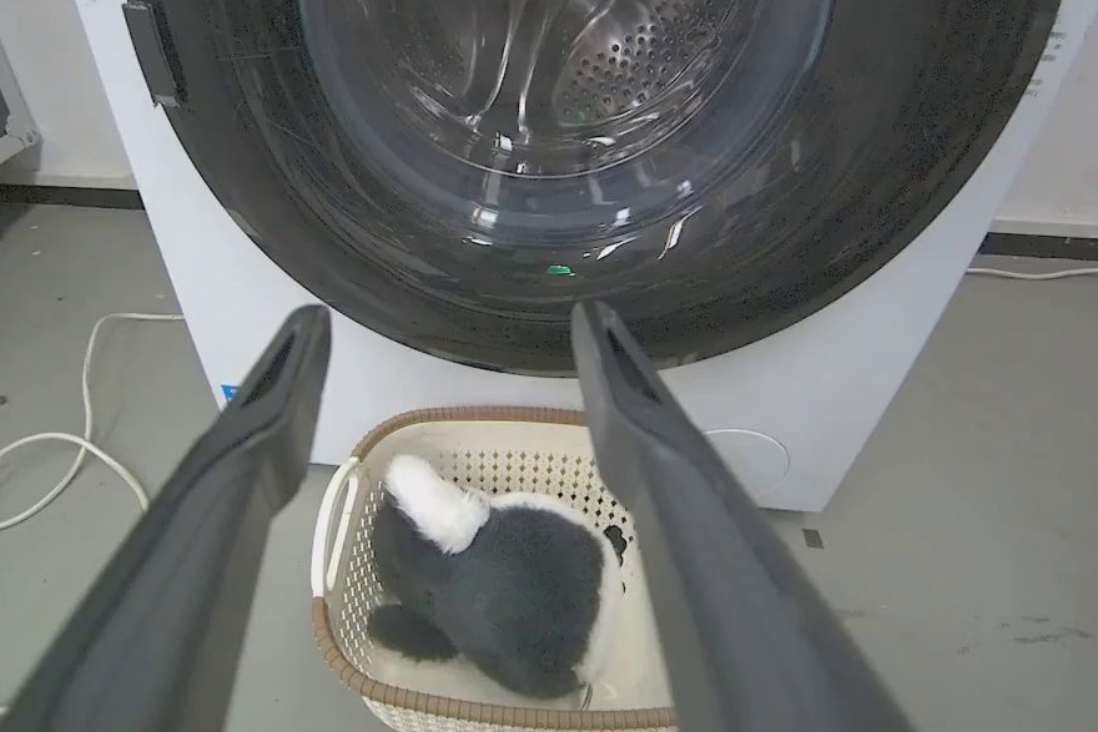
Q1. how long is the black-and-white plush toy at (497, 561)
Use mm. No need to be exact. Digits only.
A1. 201

